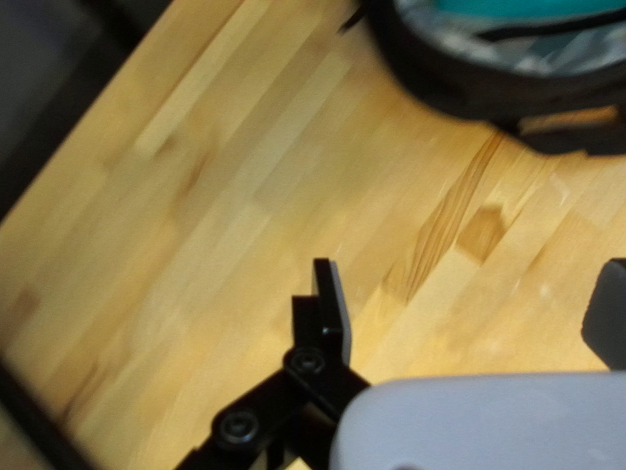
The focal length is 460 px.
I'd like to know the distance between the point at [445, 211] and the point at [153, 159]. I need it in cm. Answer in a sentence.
It's about 28.4 cm.
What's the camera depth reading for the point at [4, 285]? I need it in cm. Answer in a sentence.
It's 44.6 cm away.
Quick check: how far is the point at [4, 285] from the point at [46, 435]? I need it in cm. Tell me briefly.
Roughly 16.2 cm.
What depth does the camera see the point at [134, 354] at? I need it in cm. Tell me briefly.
40.9 cm or so.
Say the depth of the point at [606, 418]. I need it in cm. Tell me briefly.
Close to 7.6 cm.
